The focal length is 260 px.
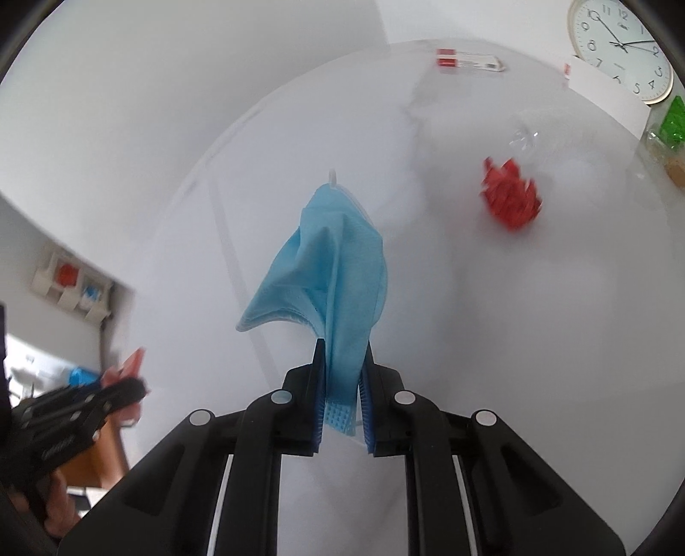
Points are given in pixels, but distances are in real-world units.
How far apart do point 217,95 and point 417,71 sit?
666mm

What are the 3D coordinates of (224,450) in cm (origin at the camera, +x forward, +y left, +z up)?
(6.1, 3.5, -5.0)

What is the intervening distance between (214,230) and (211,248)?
0.101 feet

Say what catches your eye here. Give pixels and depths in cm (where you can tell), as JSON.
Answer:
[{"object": "crumpled red paper ball", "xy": [512, 199], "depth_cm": 18.4}, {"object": "pleated light-blue face mask", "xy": [330, 274]}, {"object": "round white table", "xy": [471, 321], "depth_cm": 19.3}, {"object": "round gold-rimmed wall clock", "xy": [623, 47]}, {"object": "small red-and-white box", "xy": [469, 60]}]

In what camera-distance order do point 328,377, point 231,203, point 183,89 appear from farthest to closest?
point 183,89 → point 231,203 → point 328,377

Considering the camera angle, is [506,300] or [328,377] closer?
[328,377]

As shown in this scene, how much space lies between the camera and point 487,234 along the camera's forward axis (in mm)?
219

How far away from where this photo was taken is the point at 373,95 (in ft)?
1.25

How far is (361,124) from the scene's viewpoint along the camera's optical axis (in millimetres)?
342

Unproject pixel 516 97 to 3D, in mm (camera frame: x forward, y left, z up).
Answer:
(298, -303, 322)

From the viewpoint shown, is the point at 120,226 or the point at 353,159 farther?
the point at 120,226

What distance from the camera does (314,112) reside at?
0.40 m

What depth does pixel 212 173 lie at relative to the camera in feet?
1.33

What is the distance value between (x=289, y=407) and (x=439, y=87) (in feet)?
1.66

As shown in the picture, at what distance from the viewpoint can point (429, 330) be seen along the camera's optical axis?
0.20 m

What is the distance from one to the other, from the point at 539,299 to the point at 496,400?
9.4cm

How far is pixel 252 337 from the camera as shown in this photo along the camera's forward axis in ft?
0.80

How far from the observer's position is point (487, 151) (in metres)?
0.26
